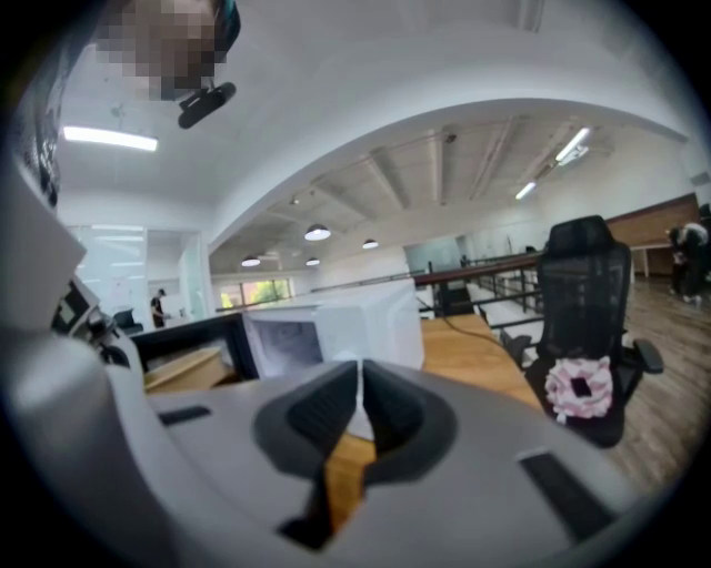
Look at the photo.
Question: What is the depth separation between the point at x=280, y=132 and the point at x=362, y=173, the farther of the two? A rough figure will do.
Answer: 228 cm.

Question: Looking at this photo, what's the depth of the point at x=379, y=188? A rough figure will do.
Answer: 460 cm.

Question: is the point at x=322, y=168 nearer to camera compared to the point at x=232, y=142
Answer: Yes.

Question: the point at x=401, y=162 further than 600 cm from cam
Answer: No.

Question: What's the distance to the point at x=250, y=261 from the camera position? A rough figure will do.
Answer: 457 cm.

Question: Say how far the point at x=379, y=188 is from the point at x=362, y=173. A rough figure will do.
Answer: 92 cm.

